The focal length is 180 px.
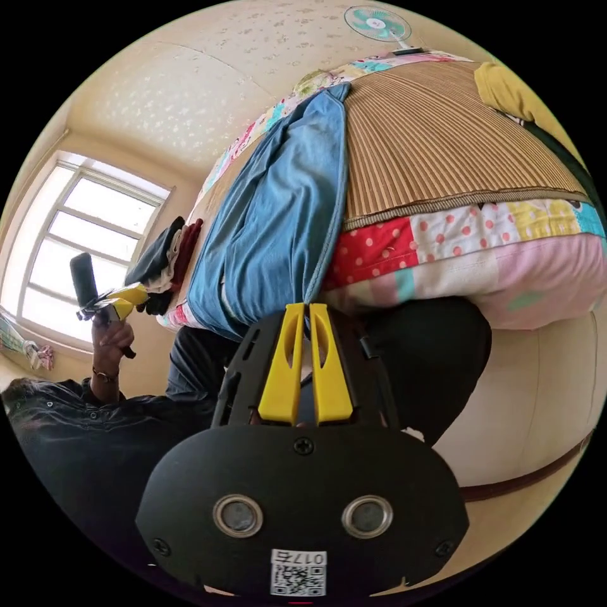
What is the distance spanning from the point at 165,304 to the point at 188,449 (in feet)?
3.175

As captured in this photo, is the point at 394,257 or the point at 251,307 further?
the point at 251,307

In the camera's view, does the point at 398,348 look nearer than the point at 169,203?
Yes

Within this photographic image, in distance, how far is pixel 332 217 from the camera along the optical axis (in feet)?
0.588

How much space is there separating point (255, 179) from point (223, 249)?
0.206 meters

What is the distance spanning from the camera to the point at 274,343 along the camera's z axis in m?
0.088

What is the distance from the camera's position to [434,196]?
0.122 metres

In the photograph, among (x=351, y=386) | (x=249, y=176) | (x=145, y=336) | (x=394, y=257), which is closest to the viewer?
(x=351, y=386)

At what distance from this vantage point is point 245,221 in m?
0.344

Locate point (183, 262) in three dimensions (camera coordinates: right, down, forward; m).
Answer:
(-0.494, -0.196, 0.613)

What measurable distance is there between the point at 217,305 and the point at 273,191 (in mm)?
257

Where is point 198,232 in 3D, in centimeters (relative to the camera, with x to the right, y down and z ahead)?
(-45.8, -34.0, 64.8)

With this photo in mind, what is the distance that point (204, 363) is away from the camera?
0.531 meters

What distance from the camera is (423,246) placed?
13.6 cm

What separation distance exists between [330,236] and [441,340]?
0.152m

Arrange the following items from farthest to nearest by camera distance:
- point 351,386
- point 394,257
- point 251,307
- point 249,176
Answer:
1. point 249,176
2. point 251,307
3. point 394,257
4. point 351,386

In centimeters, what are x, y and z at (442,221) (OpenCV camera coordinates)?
(12.8, -8.2, 12.1)

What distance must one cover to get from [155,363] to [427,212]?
196.9 cm

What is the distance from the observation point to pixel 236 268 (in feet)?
0.960

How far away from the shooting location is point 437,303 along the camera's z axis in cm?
14.7

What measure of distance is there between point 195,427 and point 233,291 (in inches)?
13.29

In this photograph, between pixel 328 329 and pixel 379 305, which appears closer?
pixel 328 329

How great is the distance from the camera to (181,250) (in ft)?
2.029
